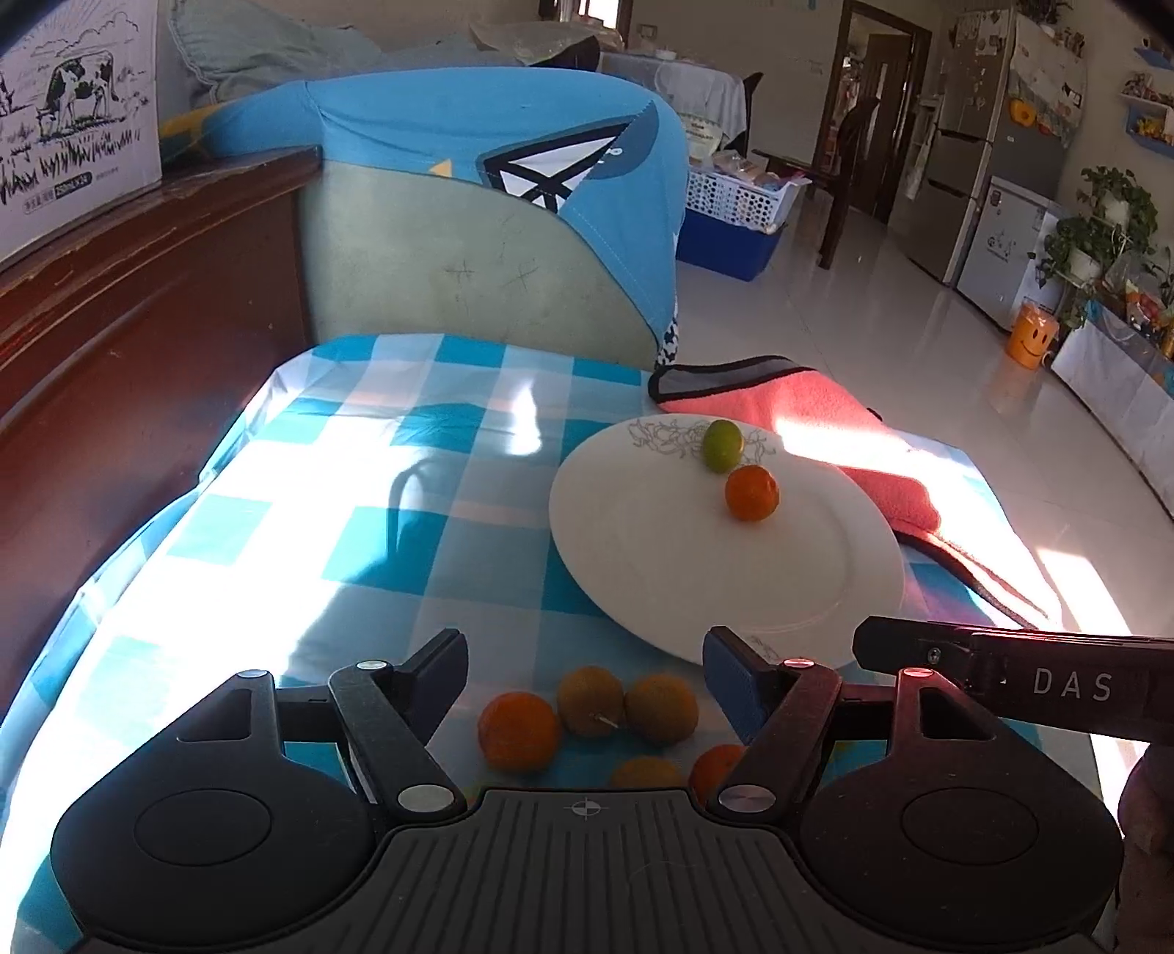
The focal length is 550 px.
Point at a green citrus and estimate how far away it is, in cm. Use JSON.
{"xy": [723, 445], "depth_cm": 33.2}
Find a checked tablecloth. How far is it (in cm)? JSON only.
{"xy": [309, 469], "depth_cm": 31.5}
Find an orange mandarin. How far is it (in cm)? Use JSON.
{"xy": [753, 494], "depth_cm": 30.0}
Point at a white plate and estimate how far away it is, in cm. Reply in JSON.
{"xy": [727, 544], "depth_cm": 29.6}
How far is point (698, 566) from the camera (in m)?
0.282
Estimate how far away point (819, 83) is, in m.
3.187
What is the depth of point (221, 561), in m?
0.250
